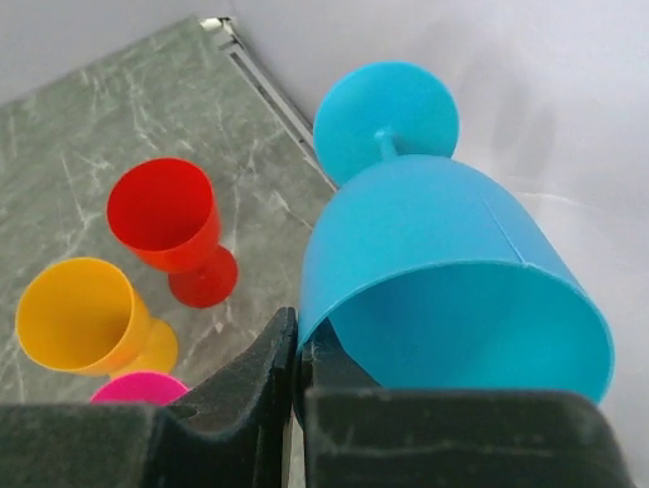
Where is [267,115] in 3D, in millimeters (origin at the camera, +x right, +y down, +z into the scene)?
(-72, -159, 623)

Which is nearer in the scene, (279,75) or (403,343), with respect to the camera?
(403,343)

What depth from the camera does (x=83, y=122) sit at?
60.4 centimetres

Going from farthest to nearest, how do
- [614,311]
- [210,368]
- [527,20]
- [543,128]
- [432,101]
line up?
[210,368]
[614,311]
[543,128]
[527,20]
[432,101]

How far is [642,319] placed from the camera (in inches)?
13.67

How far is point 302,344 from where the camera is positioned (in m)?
0.113

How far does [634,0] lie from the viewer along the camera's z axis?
0.242m

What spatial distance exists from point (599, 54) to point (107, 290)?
38.3 cm

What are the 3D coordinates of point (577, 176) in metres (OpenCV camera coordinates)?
(0.168, -0.045, 0.330)

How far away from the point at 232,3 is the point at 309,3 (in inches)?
8.27

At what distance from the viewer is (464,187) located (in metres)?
0.133

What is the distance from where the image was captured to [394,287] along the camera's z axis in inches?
7.29

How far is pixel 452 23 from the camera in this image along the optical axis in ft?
1.141

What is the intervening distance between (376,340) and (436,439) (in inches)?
5.65

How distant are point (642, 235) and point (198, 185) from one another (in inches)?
12.73

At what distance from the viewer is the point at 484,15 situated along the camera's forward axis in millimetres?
321

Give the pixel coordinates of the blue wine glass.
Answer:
(452, 277)

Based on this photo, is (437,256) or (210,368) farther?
(210,368)
